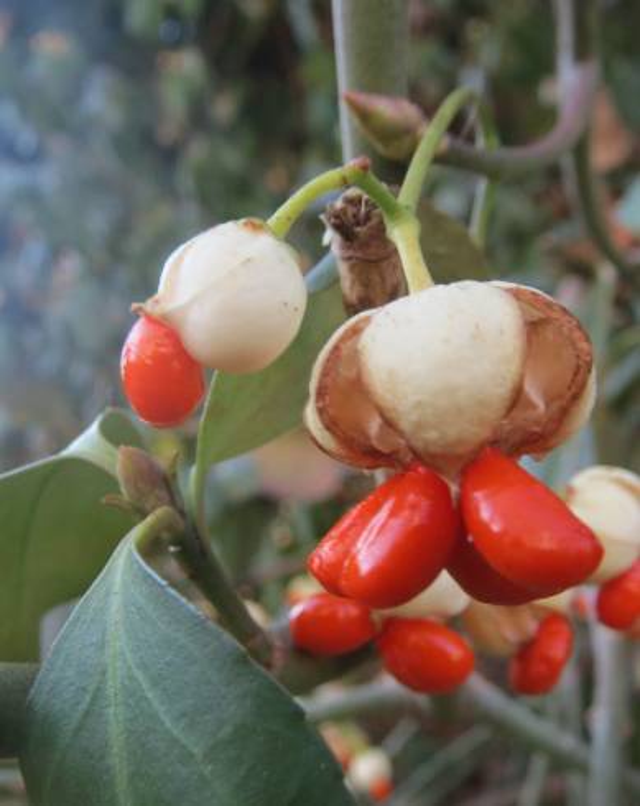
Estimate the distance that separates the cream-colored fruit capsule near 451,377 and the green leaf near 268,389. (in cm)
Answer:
The distance is about 1.9 cm.
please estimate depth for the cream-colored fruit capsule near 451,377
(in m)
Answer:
The depth is 0.057 m.
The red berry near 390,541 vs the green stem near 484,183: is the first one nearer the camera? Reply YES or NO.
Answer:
YES
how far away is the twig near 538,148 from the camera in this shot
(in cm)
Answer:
That's 8.7 cm.
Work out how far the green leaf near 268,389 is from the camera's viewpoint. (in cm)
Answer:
It's roughly 7.4 cm from the lens.
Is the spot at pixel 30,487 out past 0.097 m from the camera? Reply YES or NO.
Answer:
NO
